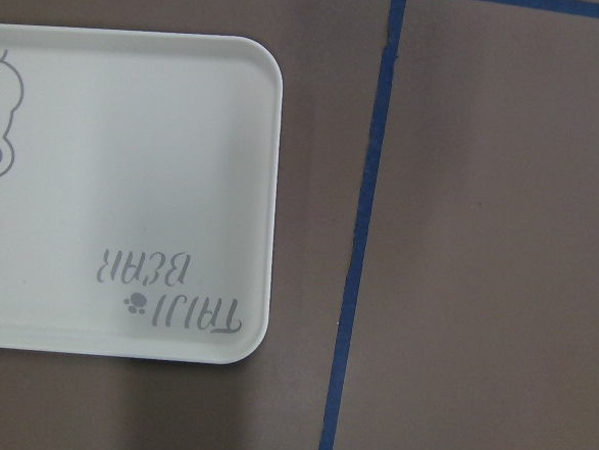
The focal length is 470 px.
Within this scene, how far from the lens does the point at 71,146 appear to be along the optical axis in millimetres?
330

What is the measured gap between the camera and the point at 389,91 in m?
0.326

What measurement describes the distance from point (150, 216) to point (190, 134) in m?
0.065

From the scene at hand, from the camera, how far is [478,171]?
0.329 m

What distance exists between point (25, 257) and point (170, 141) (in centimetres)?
13.4

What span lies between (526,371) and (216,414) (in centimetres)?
22.4

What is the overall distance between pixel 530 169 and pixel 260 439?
271mm

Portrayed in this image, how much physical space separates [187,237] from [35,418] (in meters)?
0.175

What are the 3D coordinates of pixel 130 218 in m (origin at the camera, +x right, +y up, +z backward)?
(-0.120, 0.004, -0.333)

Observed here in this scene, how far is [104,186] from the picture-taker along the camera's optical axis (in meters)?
0.332

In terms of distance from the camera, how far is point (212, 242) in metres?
0.333

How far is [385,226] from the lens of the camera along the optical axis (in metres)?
0.332

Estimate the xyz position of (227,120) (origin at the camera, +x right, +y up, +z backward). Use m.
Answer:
(-0.050, 0.073, -0.327)

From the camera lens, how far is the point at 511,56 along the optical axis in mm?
324

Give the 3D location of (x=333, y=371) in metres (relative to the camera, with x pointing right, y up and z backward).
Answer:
(0.024, -0.105, -0.340)

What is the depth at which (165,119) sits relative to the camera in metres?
0.328

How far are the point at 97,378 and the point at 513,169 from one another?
33.1cm

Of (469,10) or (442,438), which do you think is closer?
(469,10)

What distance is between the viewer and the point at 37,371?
0.342 m
